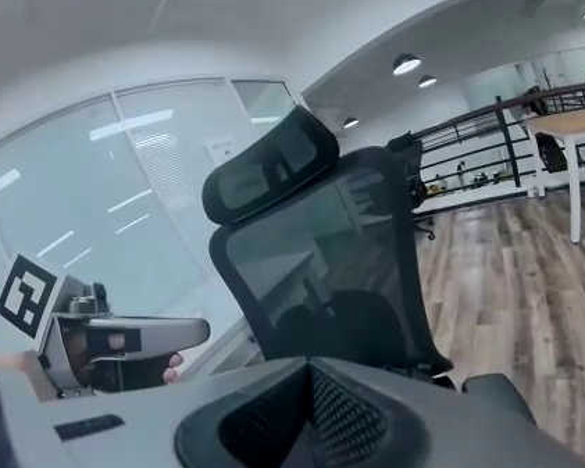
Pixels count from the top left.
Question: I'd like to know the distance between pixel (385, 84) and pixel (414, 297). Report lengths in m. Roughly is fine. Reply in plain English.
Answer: My estimate is 3.8 m.

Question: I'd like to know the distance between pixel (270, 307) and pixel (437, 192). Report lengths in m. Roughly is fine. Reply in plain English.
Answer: My estimate is 2.7 m.

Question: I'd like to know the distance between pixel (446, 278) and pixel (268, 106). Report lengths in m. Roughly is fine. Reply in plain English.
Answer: My estimate is 2.4 m.

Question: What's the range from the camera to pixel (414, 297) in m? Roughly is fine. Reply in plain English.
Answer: Depth: 0.4 m.

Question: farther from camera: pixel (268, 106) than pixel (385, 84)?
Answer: nope

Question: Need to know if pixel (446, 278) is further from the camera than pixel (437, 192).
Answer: nope

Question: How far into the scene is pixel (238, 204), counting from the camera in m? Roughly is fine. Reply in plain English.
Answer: Pixel (238, 204) sits about 0.5 m away.

